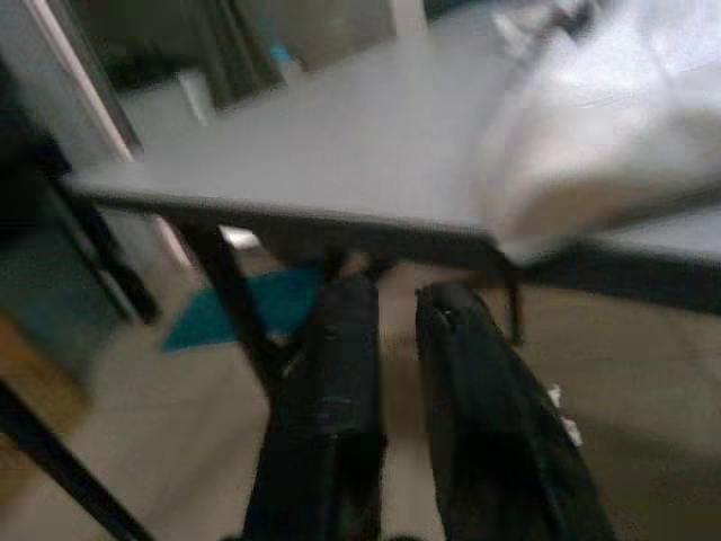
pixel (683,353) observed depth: 913 millimetres.
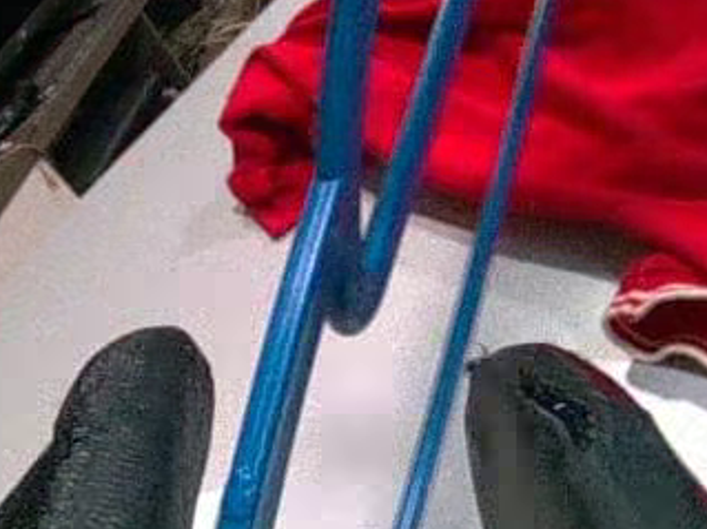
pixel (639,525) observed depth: 67 millimetres.
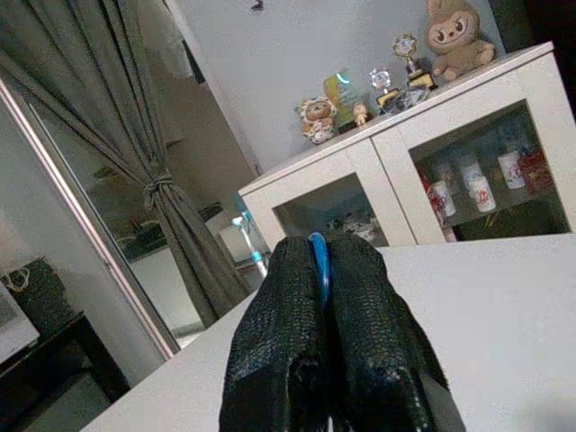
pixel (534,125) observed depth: 748 millimetres.
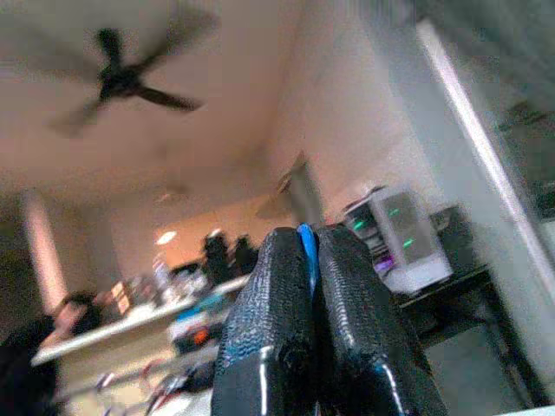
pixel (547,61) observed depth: 1083 millimetres.
